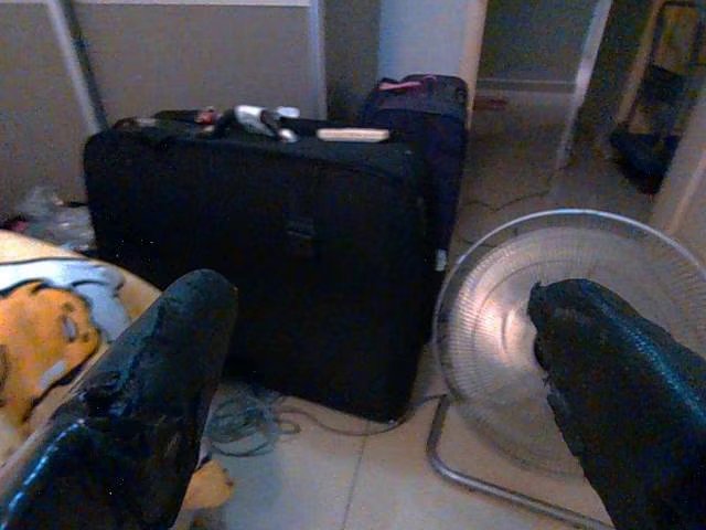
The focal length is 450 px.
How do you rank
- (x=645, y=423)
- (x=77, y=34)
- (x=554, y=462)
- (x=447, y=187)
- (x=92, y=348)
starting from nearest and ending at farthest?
(x=645, y=423)
(x=92, y=348)
(x=554, y=462)
(x=447, y=187)
(x=77, y=34)

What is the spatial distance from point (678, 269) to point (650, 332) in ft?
2.43

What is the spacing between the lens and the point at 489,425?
2.619ft

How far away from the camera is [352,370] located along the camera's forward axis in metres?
0.91

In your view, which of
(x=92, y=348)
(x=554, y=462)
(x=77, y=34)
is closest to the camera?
(x=92, y=348)

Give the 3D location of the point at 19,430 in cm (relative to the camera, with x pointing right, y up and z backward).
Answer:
(-28.9, -14.6, -39.3)

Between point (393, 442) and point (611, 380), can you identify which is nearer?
point (611, 380)

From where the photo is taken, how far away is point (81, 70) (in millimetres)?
1090

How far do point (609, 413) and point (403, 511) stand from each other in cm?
88.6

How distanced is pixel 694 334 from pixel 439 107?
56.9 centimetres

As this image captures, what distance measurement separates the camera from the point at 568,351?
0.281ft

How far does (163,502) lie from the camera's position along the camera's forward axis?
0.07 meters

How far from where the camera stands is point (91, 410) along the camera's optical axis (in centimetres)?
5.8

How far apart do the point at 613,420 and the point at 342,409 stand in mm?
961

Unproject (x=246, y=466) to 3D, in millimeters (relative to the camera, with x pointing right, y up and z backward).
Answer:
(-212, -413, -911)

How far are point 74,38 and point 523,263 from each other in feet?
3.70

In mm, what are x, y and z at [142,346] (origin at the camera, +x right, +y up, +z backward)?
(-32, -13, -69)

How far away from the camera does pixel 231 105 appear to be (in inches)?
42.02

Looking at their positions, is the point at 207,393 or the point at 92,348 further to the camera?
the point at 92,348

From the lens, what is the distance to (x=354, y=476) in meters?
0.90

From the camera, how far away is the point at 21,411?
0.40 m

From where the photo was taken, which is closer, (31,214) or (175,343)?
(175,343)

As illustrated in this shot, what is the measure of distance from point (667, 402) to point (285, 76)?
105.1cm
